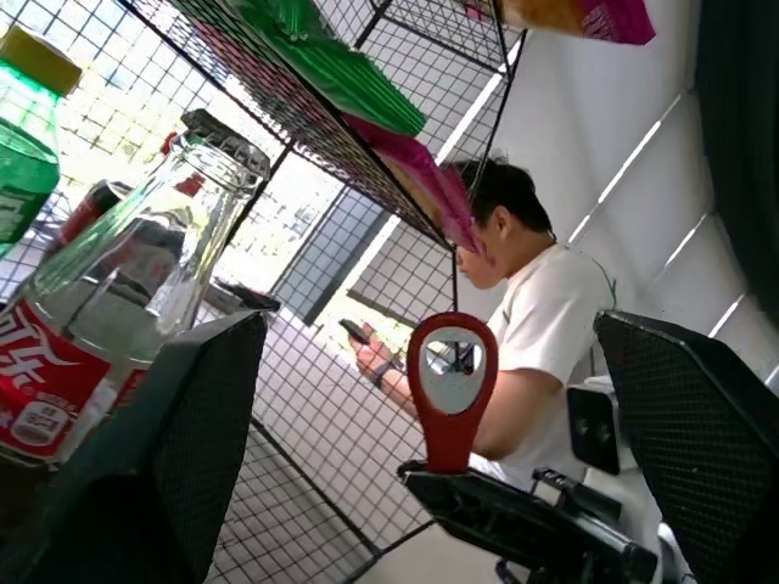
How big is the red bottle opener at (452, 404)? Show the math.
True size ≈ 6.6 cm
Endpoints: (452, 313), (452, 472)
Size in the image = 472 - 313 = 159 px
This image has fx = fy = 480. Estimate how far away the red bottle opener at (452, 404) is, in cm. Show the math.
Depth = focal length · true size / size in the image = 480 · 6.6 / 159 = 19.9 cm
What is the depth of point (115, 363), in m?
0.143
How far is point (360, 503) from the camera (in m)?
0.364
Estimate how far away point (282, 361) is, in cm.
57.8
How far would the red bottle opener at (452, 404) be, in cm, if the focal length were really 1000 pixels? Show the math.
Depth = focal length · true size / size in the image = 1000 · 6.6 / 159 = 41.5 cm
